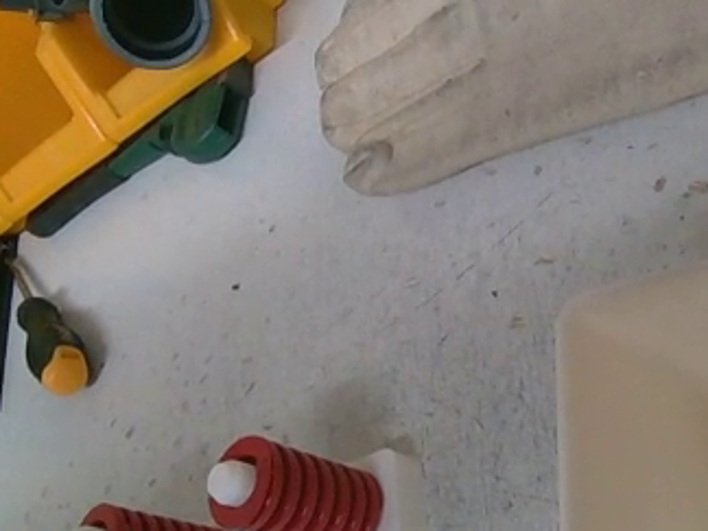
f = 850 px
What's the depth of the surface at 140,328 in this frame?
48.3 centimeters
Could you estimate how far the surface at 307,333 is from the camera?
38.0 centimeters
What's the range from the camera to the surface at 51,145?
55.4 centimeters
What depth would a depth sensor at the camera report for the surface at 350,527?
28.2 centimeters
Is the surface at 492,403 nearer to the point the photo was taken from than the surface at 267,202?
Yes
